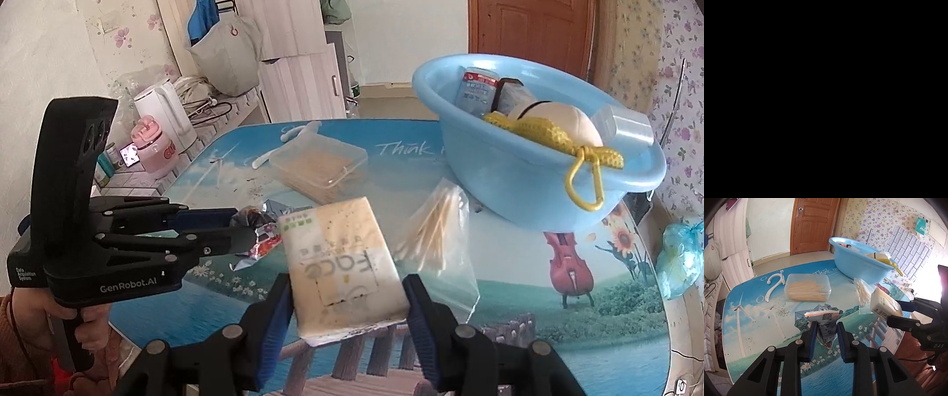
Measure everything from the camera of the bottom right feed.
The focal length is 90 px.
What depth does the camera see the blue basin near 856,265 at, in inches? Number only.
8.6

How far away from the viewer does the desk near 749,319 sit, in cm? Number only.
13.4

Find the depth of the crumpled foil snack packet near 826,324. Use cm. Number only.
11.8

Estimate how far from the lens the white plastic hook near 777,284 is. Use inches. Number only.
7.9

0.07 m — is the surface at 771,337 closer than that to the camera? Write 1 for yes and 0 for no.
0

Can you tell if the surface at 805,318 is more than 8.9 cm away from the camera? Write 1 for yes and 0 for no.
1

